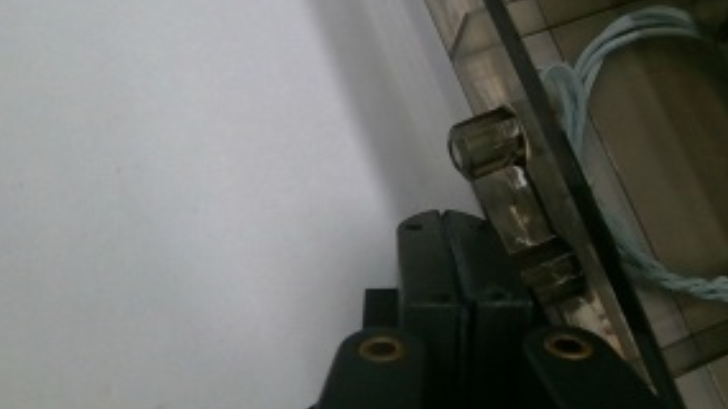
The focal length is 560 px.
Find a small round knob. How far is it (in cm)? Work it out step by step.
Pixel: (489, 144)
Opposite edges: (451, 153), (522, 132)
Span in the image = sqrt((522 - 451)^2 + (153 - 132)^2) = 74 px
Real span: about 1.2 cm
Depth = focal length * real span / span in the image = 560 * 1.2 / 74 = 9.1 cm
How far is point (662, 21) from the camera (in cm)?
12.1
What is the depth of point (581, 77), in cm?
11.7
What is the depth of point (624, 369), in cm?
6.2
